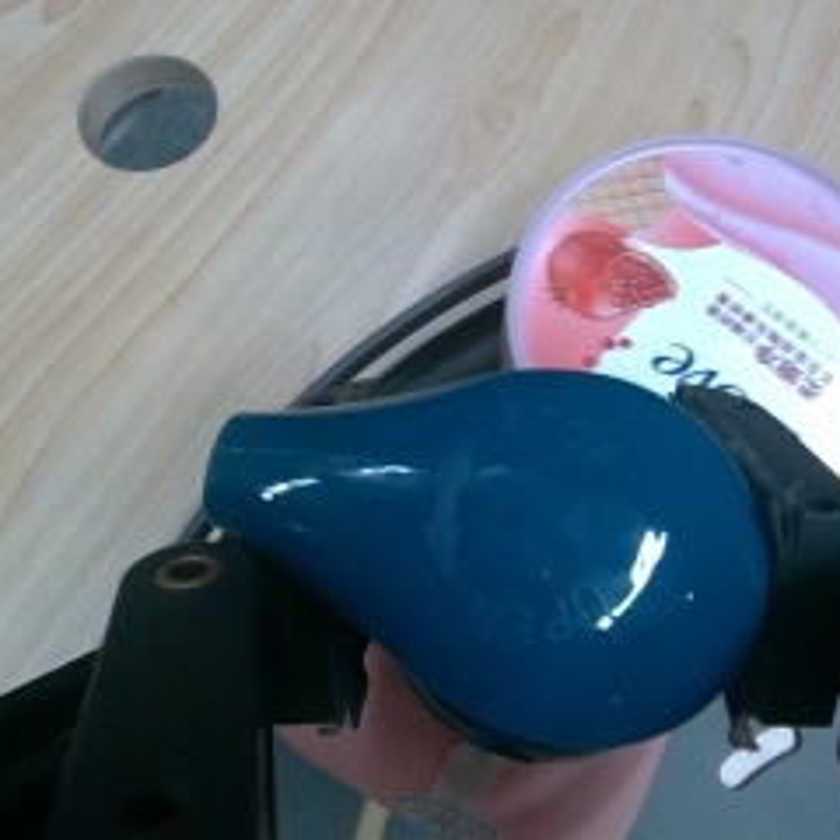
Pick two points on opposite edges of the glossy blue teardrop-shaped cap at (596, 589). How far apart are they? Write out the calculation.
True size ≈ 4.7 cm
Endpoints: (370, 402), (718, 690)
Size in pixels = sqrt((718 - 370)^2 + (690 - 402)^2) = 452 px
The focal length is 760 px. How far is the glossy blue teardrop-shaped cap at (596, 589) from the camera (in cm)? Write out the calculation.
Depth = focal length * true size / size in pixels = 760 * 4.7 / 452 = 7.9 cm
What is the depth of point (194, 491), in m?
0.232
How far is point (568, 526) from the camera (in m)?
0.074
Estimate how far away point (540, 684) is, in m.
0.074
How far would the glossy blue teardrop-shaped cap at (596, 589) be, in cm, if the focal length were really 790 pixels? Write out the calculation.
Depth = focal length * true size / size in pixels = 790 * 4.7 / 452 = 8.2 cm
